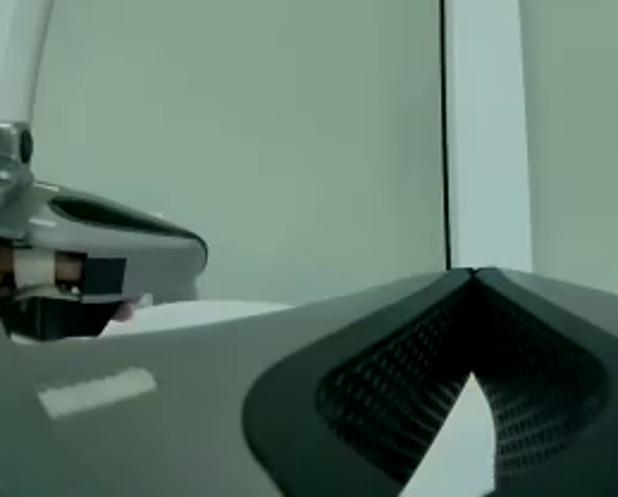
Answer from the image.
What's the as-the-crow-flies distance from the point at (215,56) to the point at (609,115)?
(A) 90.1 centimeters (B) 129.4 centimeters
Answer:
(B)
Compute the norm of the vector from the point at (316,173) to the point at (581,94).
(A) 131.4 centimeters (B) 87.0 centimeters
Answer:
(B)
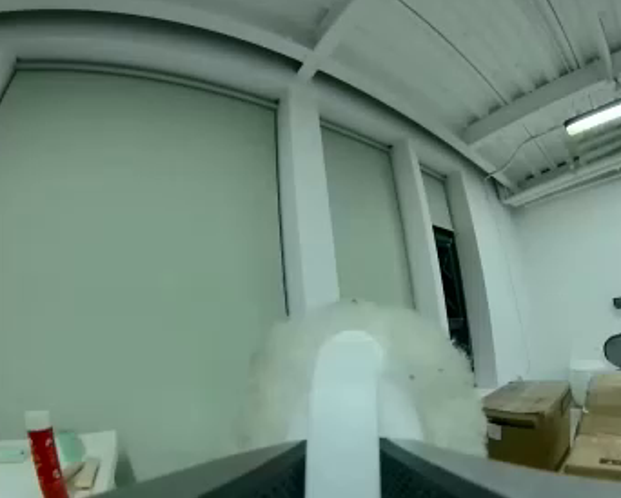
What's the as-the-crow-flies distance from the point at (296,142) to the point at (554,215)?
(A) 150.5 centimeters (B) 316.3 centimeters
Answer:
(B)
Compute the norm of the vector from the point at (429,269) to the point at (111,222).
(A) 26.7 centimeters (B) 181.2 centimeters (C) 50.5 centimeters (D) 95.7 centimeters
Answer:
(B)
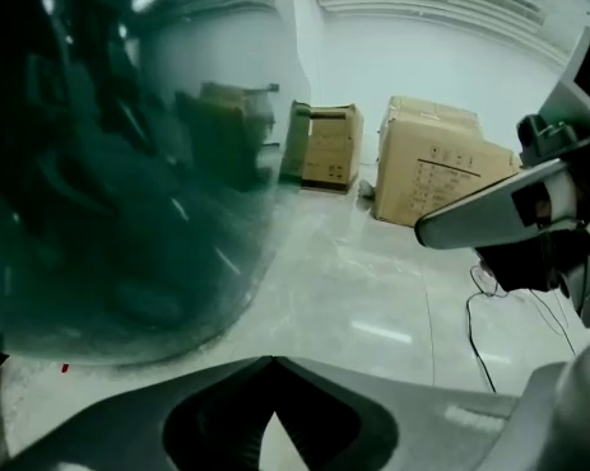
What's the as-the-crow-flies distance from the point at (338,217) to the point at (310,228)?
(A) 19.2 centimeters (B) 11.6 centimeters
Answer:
(A)
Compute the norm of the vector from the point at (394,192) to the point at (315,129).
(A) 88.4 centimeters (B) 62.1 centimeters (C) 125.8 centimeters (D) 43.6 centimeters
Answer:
(B)
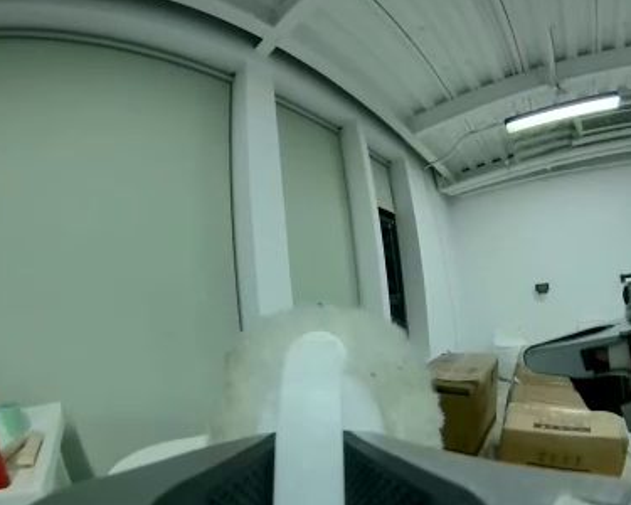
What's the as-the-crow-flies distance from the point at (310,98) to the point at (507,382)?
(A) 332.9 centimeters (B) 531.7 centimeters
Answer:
(A)
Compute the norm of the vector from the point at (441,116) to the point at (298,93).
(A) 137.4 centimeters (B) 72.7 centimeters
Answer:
(A)
